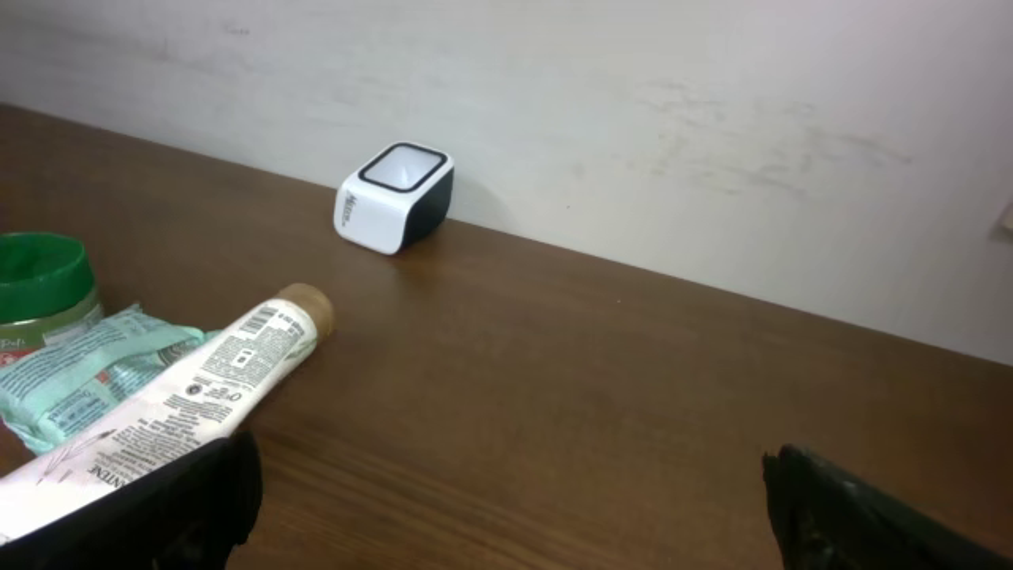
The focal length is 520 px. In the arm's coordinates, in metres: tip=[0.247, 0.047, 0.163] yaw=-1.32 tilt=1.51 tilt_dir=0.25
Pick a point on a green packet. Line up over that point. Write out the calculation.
Green packet: pixel (68, 382)
Where the gripper would land: below the picture
Error right in the picture: about -0.214 m
Error up in the picture: about 0.144 m
Picture right, in the arm's axes = (cos(yaw), sin(yaw)) = (cos(-1.32), sin(-1.32)) = (0.248, -0.969)
Picture up, in the arm's axes = (-sin(yaw), cos(yaw)) = (0.969, 0.248)
Move = error right * picture right + error up * picture up = -0.214 * (0.248, -0.969) + 0.144 * (0.969, 0.248) = (0.086, 0.243) m
Target = tip + move = (0.247, 0.047) + (0.086, 0.243) = (0.333, 0.290) m
Distance to move = sqrt(0.086^2 + 0.243^2) = 0.258 m
Already lined up (within 0.02 m)? 0.258 >= 0.02, so no
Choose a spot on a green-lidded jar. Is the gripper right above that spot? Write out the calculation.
Green-lidded jar: pixel (51, 307)
Where the gripper would land: below the picture
Error right in the picture: about -0.236 m
Error up in the picture: about 0.170 m
Picture right, in the arm's axes = (cos(yaw), sin(yaw)) = (cos(-1.32), sin(-1.32)) = (0.248, -0.969)
Picture up, in the arm's axes = (-sin(yaw), cos(yaw)) = (0.969, 0.248)
Move = error right * picture right + error up * picture up = -0.236 * (0.248, -0.969) + 0.170 * (0.969, 0.248) = (0.106, 0.271) m
Target = tip + move = (0.247, 0.047) + (0.106, 0.271) = (0.353, 0.318) m
Distance to move = sqrt(0.106^2 + 0.271^2) = 0.291 m
Lined up (within 0.02 m)? 0.291 >= 0.02, so no
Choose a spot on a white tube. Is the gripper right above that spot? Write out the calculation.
White tube: pixel (195, 402)
Where the gripper would land: below the picture
Error right in the picture: about -0.153 m
Error up in the picture: about 0.150 m
Picture right, in the arm's axes = (cos(yaw), sin(yaw)) = (cos(-1.32), sin(-1.32)) = (0.248, -0.969)
Picture up, in the arm's axes = (-sin(yaw), cos(yaw)) = (0.969, 0.248)
Move = error right * picture right + error up * picture up = -0.153 * (0.248, -0.969) + 0.150 * (0.969, 0.248) = (0.107, 0.185) m
Target = tip + move = (0.247, 0.047) + (0.107, 0.185) = (0.354, 0.232) m
Distance to move = sqrt(0.107^2 + 0.185^2) = 0.214 m
Lined up (within 0.02 m)? 0.214 >= 0.02, so no
